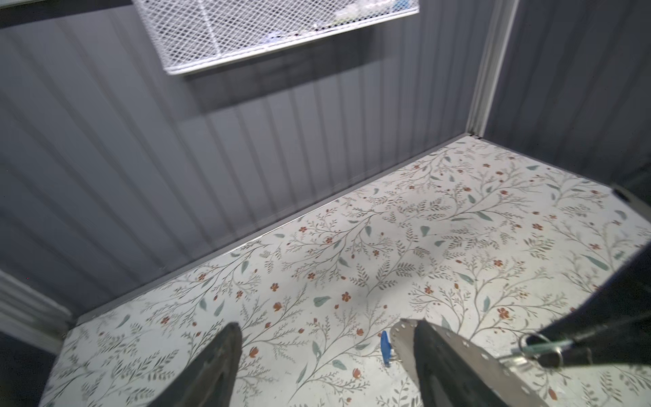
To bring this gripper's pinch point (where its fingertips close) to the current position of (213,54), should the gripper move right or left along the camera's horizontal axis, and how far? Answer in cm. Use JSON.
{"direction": "left", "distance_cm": 13.9}

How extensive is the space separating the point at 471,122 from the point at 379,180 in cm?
41.1

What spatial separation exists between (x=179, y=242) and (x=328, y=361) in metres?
0.408

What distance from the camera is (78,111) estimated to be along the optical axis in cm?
34.5

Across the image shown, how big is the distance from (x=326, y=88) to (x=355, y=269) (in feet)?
1.195

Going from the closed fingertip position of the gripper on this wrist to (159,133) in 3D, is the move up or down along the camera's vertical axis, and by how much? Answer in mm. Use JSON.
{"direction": "up", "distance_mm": 166}

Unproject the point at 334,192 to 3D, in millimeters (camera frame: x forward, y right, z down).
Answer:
(658, 24, -29)

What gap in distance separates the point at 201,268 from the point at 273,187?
0.236 m

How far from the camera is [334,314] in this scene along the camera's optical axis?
39.1 cm

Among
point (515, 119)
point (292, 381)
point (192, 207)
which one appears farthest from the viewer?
point (515, 119)

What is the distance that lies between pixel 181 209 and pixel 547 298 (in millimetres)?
678

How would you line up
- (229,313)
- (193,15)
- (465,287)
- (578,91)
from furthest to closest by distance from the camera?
(578,91) → (229,313) → (465,287) → (193,15)

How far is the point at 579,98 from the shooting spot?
53.4 cm

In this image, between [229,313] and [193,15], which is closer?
[193,15]

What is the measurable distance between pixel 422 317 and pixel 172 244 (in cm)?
53.1

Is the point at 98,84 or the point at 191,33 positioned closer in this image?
the point at 191,33

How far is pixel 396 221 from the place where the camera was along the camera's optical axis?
521mm

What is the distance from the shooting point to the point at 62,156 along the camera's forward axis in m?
0.362

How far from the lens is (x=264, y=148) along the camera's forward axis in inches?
19.81

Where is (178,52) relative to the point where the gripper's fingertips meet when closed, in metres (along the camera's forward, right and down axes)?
(0.179, -0.176, -0.220)

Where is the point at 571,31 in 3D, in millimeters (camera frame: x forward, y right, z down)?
(508, 546, -357)

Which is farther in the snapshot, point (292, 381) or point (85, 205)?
point (85, 205)

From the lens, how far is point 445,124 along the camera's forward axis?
726 mm

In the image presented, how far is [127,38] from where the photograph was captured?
33.1 cm

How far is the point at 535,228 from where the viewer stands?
0.449m

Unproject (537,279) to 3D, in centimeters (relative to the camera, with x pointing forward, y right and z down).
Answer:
(37.9, 35.1, 11.7)

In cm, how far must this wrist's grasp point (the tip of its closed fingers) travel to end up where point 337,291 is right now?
34.3
